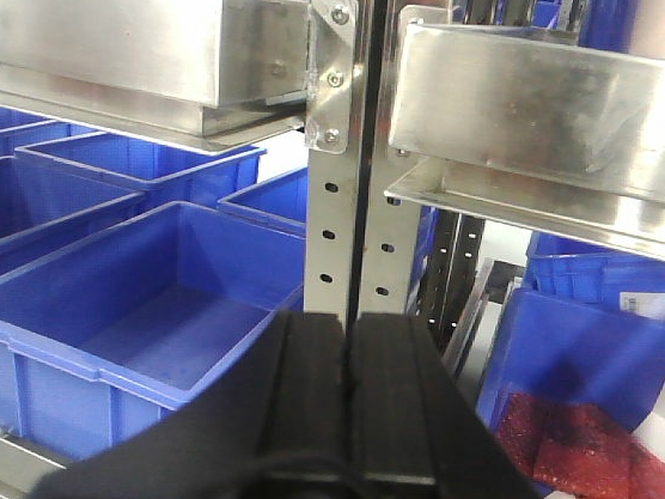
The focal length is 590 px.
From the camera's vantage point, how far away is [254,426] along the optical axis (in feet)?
0.251

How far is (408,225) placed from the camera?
0.523 m

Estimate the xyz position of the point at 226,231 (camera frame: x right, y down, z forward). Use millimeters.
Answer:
(-208, -35, 1164)

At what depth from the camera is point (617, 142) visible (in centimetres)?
30.3

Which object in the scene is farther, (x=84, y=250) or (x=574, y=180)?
(x=84, y=250)

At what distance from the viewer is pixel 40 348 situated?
0.678m

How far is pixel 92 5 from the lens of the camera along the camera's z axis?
0.388 meters

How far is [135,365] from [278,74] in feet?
2.126

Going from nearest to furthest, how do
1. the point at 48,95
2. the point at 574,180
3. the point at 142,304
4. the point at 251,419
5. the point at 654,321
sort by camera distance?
1. the point at 251,419
2. the point at 574,180
3. the point at 48,95
4. the point at 654,321
5. the point at 142,304

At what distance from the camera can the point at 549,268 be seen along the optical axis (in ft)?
2.944

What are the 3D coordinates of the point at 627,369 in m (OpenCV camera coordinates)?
(0.431, 0.175, 0.888)

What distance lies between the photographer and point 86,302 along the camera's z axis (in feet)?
3.225

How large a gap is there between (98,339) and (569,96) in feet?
3.037

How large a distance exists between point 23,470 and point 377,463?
812mm

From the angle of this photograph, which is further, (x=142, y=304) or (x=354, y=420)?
(x=142, y=304)

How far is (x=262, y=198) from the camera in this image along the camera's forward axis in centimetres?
127.5

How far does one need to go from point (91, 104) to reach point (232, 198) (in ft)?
2.454

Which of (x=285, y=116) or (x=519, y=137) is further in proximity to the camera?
(x=285, y=116)

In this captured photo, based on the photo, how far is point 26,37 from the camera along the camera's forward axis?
417 millimetres

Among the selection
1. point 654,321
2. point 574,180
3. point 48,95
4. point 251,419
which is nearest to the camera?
point 251,419

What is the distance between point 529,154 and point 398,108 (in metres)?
0.076

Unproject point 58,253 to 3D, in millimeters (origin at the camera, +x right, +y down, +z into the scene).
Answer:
(-410, 5, 899)

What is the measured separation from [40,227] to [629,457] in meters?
0.931
